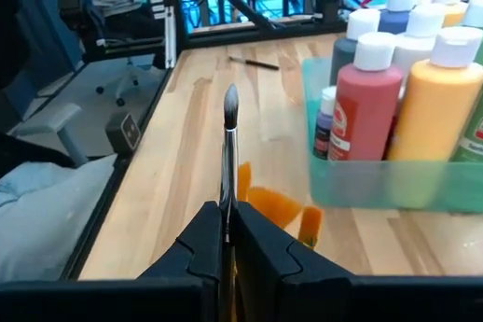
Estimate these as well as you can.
Of the orange-tipped brush at (312,214) and the red bottle, the one in front from the camera's view is the orange-tipped brush.
Tip to tip, the red bottle measures about 110 mm.
Measured in 3D, the distance from the silver ferrule at (227,203) to the orange-tipped brush at (312,214) is 43 mm.
